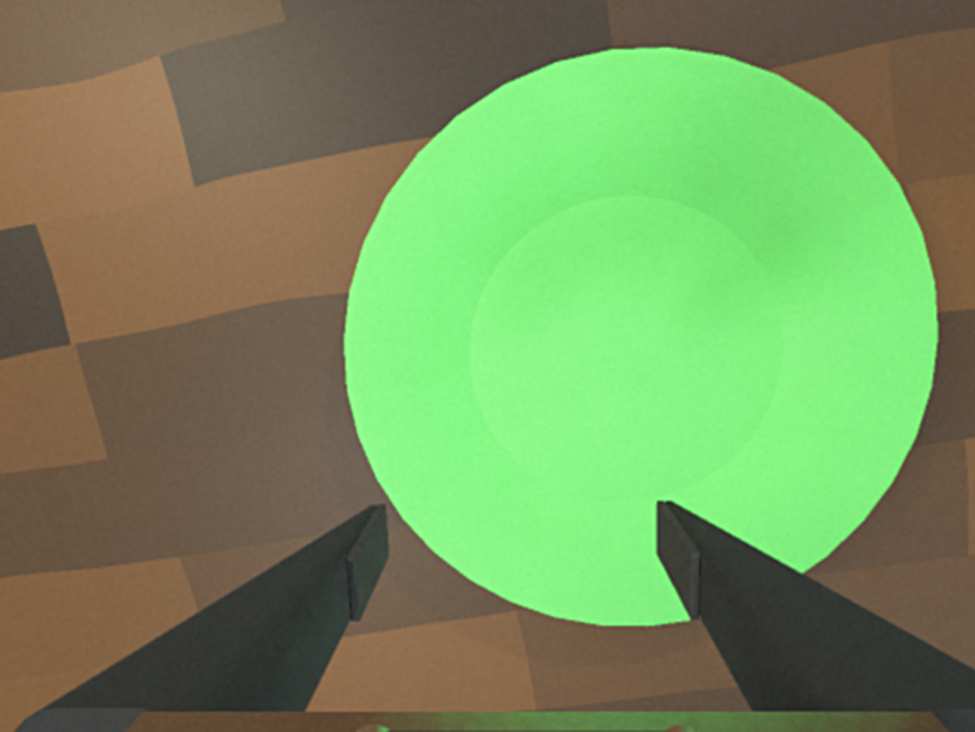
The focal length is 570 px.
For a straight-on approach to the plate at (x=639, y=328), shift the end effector 51 millimeters right and 43 millimeters up.
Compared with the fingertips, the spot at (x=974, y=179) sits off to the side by 181 millimeters right.
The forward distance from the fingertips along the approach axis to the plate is 105 millimeters.
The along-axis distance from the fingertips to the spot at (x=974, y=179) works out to 104 millimeters.
